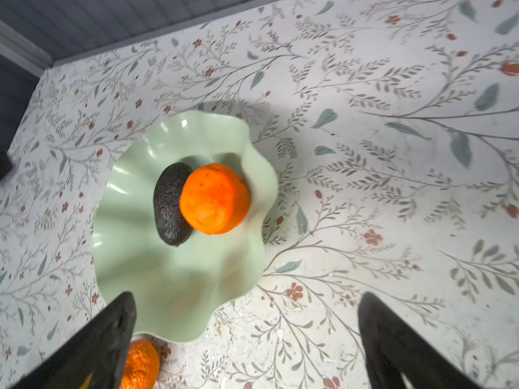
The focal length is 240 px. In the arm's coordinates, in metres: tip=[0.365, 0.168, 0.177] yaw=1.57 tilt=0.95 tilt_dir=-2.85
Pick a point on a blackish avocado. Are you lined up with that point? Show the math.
Blackish avocado: pixel (174, 229)
Spot straight below the gripper: (308, 292)
Error right in the image ≈ -0.139 m
Error up in the image ≈ 0.061 m
Image right, in the arm's axes = (cos(yaw), sin(yaw)) = (cos(1.57), sin(1.57)) = (0.001, 1.000)
Image up, in the arm's axes = (-sin(yaw), cos(yaw)) = (-1.000, 0.001)
Move = error right · image right + error up · image up = -0.139 · (0.001, 1.000) + 0.061 · (-1.000, 0.001) = (-0.061, -0.139) m
Target = tip + move = (0.365, 0.168) + (-0.061, -0.139) = (0.304, 0.029) m
Distance to move = √((-0.061)² + (-0.139)²) = 0.152 m
Lined up (within 0.02 m)? 0.152 ≥ 0.02, so no
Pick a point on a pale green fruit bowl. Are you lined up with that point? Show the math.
Pale green fruit bowl: pixel (182, 280)
Spot straight below the gripper: (308, 292)
Error right in the image ≈ -0.142 m
Error up in the image ≈ 0.011 m
Image right, in the arm's axes = (cos(yaw), sin(yaw)) = (cos(1.57), sin(1.57)) = (0.001, 1.000)
Image up, in the arm's axes = (-sin(yaw), cos(yaw)) = (-1.000, 0.001)
Move = error right · image right + error up · image up = -0.142 · (0.001, 1.000) + 0.011 · (-1.000, 0.001) = (-0.011, -0.142) m
Target = tip + move = (0.365, 0.168) + (-0.011, -0.142) = (0.354, 0.026) m
Distance to move = √((-0.011)² + (-0.142)²) = 0.142 m
Lined up (within 0.02 m)? 0.142 ≥ 0.02, so no
